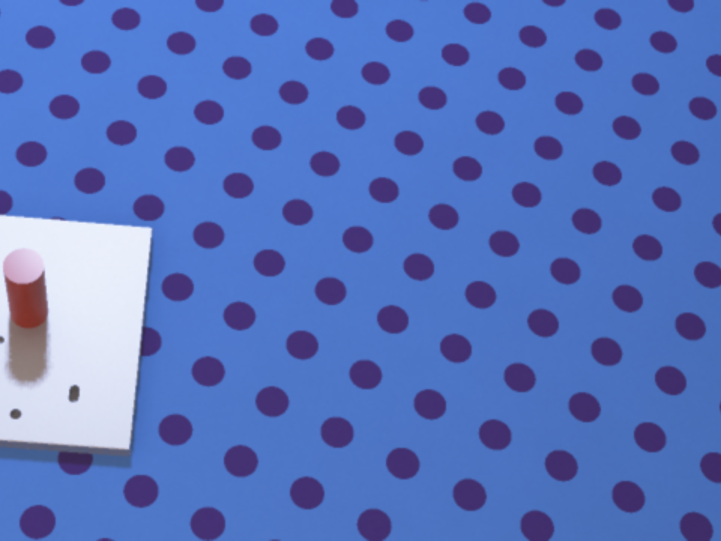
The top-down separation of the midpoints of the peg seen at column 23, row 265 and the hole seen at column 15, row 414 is 2.5 inches.
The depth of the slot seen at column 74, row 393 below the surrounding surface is 0.4 inches.
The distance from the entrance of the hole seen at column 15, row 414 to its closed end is 0.2 inches.
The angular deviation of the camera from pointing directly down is 31 degrees.
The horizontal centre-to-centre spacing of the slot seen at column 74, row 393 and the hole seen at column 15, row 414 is 1.3 inches.
